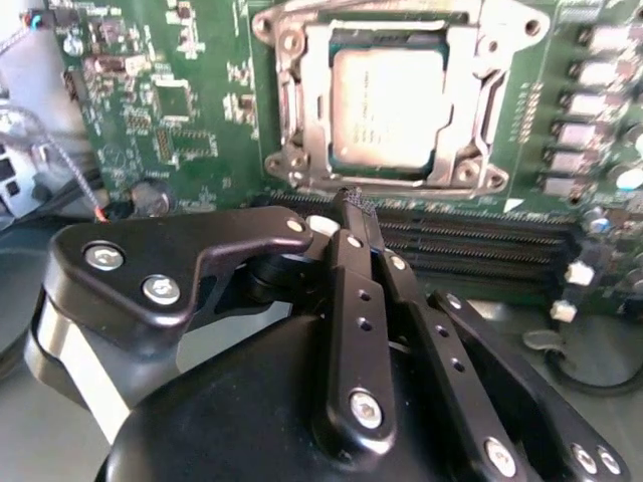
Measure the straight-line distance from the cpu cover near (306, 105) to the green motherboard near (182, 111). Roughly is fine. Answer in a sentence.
The vector from the cpu cover near (306, 105) to the green motherboard near (182, 111) has a length of 6cm.
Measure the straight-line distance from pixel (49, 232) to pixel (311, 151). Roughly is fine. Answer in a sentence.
The vector from pixel (49, 232) to pixel (311, 151) has a length of 19cm.
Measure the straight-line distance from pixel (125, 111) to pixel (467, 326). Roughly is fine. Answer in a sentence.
The vector from pixel (125, 111) to pixel (467, 326) has a length of 17cm.
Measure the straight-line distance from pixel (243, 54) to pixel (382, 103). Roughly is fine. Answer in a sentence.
The vector from pixel (243, 54) to pixel (382, 103) has a length of 6cm.
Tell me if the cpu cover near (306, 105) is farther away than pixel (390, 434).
Yes.
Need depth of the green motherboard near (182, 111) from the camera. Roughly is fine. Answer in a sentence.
Measured from the camera, the green motherboard near (182, 111) is 17cm away.
